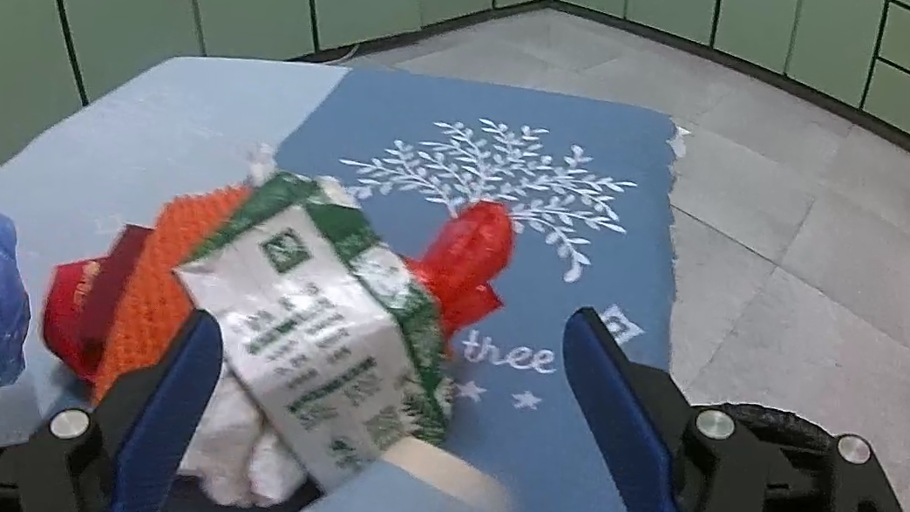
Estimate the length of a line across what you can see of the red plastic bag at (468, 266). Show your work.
Physical size: about 3.6 cm
Endpoints: (430, 292), (514, 237)
Apparent size = sqrt((514 - 430)^2 + (292 - 237)^2) = 100 px
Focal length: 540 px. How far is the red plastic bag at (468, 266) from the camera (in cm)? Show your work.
Distance = focal length * physical size / apparent size = 540 * 3.6 / 100 = 19.4 cm
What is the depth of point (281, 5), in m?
1.766
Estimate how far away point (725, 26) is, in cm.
182.4
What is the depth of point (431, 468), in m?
0.153
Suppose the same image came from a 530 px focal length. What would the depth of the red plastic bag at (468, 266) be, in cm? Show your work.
Distance = focal length * physical size / apparent size = 530 * 3.6 / 100 = 19.1 cm
